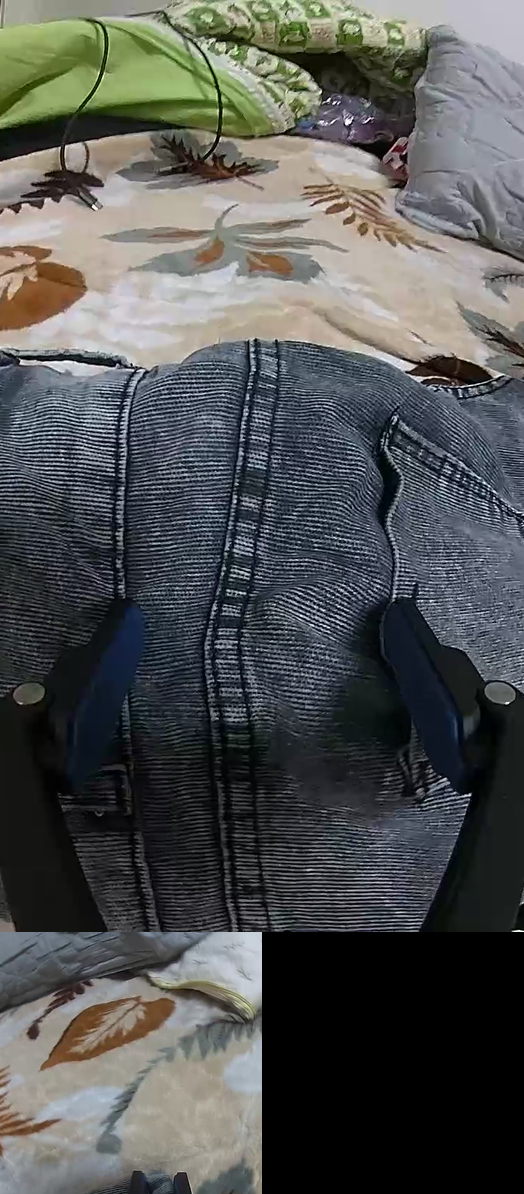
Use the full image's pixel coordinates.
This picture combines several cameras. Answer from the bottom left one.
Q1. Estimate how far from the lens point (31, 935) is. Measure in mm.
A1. That's 317 millimetres.

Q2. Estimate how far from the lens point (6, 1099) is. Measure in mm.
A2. That's 212 millimetres.

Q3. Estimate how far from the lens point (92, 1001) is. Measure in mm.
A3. That's 330 millimetres.

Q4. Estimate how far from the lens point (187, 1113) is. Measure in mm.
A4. That's 157 millimetres.

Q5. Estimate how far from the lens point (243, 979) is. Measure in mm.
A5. That's 242 millimetres.

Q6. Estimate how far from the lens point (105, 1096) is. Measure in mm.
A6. That's 193 millimetres.

